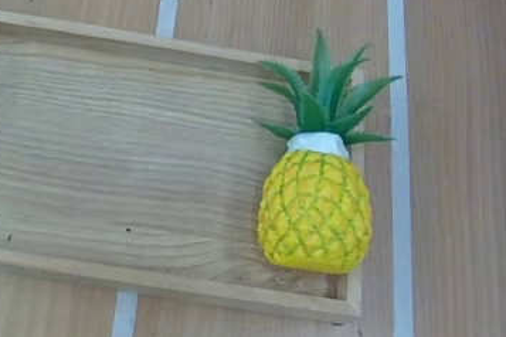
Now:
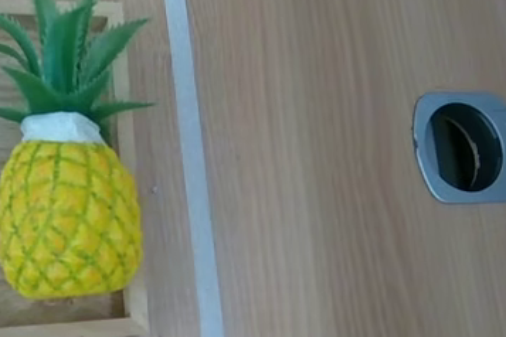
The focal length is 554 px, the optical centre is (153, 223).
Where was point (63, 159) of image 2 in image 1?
[326, 163]
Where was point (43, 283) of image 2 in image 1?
[299, 249]
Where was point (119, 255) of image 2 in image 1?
[358, 239]
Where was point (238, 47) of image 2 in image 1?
[446, 118]
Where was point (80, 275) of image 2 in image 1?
[329, 246]
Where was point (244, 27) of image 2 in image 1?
[453, 104]
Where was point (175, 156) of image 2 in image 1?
[386, 192]
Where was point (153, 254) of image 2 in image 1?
[361, 264]
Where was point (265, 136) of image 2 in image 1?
[463, 190]
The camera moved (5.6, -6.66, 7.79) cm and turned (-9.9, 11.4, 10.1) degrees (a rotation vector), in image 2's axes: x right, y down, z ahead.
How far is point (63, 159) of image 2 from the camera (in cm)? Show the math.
In image 1: (326, 163)
Lens distortion: small
With the camera's turn undone = (326, 163) rotated by (9.9, -11.4, -10.1) degrees = (194, 48)
Shift in x = 194 - 63 = 131 px
Pixels from centre = 194 - 153 = 41 px
Depth = (focal length * move right - pixels from centre * move ahead) / shift = (554 * 5.6 - 41 * 7.79) / 131 = (3102.4 - 319.39) / 131 = 2783.01 / 131 = 21.2 cm
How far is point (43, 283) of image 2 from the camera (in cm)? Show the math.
In image 1: (299, 249)
Lens distortion: small
With the camera's turn undone = (299, 249) rotated by (9.9, -11.4, -10.1) degrees = (181, 138)
Shift in y = 138 - 283 = -145 px
Pixels from centre = 138 - 223 = -85 px
Depth = (focal length * move down - pixels from centre * move ahead) / shift = (554 * (-6.66) - (-85) * 7.79) / (-145) = (-3689.64 - (-662.15)) / (-145) = -3027.49 / (-145) = 20.9 cm
